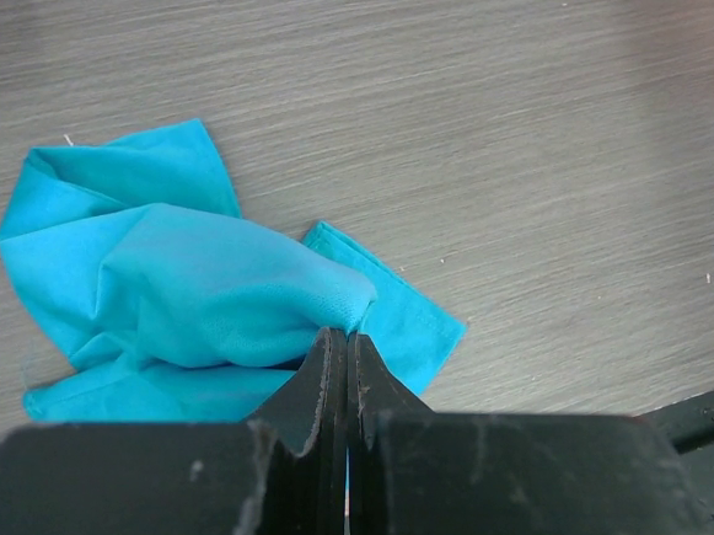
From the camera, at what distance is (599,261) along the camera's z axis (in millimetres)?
417

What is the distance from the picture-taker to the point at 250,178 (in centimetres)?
38.1

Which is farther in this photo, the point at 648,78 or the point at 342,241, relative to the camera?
the point at 648,78

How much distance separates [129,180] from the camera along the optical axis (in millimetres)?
361

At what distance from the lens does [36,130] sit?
14.23 inches

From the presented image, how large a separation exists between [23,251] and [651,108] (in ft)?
1.732

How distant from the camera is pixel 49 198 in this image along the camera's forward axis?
1.115 feet

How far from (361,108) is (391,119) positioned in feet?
0.085

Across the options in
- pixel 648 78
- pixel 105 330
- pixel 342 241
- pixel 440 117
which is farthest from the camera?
pixel 648 78

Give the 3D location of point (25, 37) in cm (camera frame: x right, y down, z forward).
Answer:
(-25.2, -17.5, 36.7)

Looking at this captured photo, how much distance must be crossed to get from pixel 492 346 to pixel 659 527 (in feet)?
1.249

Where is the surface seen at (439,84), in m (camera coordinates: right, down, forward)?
(0.070, -0.155, 0.413)

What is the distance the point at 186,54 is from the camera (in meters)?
0.384

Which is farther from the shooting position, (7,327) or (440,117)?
(440,117)

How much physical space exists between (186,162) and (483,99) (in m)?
0.252

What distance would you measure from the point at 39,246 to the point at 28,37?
16.9cm

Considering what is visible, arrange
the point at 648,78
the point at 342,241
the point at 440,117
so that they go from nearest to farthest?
the point at 342,241, the point at 440,117, the point at 648,78

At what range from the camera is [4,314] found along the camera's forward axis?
0.344 m

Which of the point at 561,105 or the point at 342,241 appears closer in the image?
the point at 342,241

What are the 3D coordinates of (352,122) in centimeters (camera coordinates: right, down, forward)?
(-0.4, -11.9, 39.8)

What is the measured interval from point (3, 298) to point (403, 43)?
37.0cm

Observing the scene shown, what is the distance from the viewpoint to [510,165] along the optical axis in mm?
414

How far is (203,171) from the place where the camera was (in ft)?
1.214
